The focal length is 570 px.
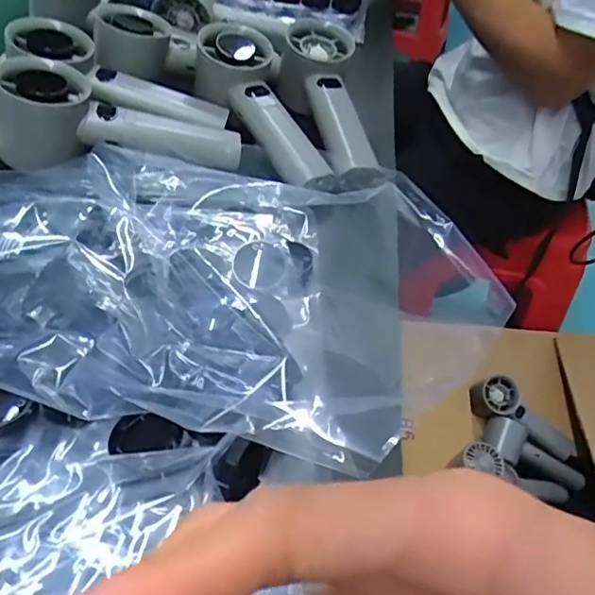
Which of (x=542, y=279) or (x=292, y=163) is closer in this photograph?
(x=292, y=163)

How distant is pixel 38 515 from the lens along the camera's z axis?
0.729 feet

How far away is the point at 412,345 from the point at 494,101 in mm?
382

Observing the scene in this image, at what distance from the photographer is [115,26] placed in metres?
0.437

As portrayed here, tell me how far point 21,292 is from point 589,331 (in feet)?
2.860

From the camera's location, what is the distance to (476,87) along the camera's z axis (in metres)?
0.799

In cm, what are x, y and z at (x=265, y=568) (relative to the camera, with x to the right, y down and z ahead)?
(-0.6, 4.9, 10.3)

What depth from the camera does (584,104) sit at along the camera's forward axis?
658 millimetres

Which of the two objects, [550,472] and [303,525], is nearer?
[303,525]

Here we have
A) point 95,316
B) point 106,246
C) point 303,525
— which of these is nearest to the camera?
point 303,525

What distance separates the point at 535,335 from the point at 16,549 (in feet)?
2.755

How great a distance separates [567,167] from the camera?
738 millimetres

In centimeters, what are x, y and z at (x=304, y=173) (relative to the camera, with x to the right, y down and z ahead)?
(0.5, -8.5, 39.2)

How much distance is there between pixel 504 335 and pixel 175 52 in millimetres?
666

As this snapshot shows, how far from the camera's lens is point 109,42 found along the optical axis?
43.7 centimetres

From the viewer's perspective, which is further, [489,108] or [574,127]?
[489,108]

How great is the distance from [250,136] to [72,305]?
0.203m

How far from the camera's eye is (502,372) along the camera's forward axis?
3.132 ft

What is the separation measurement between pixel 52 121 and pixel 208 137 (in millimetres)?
101

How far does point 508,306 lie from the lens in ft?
2.816

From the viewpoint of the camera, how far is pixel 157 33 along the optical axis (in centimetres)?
45.4

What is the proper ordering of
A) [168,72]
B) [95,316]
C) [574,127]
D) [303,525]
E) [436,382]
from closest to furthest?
1. [303,525]
2. [95,316]
3. [168,72]
4. [574,127]
5. [436,382]

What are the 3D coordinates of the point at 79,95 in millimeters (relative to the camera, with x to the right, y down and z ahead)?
(-141, -131, 370)
